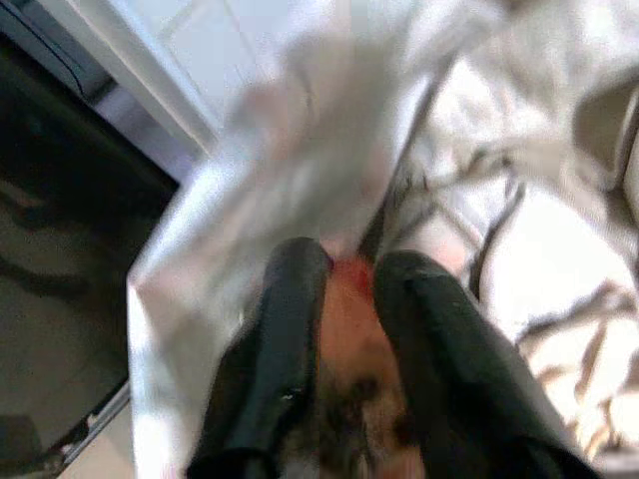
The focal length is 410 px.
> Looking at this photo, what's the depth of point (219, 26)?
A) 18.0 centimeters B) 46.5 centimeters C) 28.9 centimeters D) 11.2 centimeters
C
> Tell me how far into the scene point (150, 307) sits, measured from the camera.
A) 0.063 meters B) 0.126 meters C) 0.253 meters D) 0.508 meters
B
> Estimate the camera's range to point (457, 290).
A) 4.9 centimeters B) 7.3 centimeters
B
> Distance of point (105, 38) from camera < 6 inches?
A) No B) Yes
A
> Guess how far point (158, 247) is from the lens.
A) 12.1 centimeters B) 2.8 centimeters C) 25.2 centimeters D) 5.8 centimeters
A
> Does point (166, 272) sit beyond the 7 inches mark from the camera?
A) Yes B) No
B
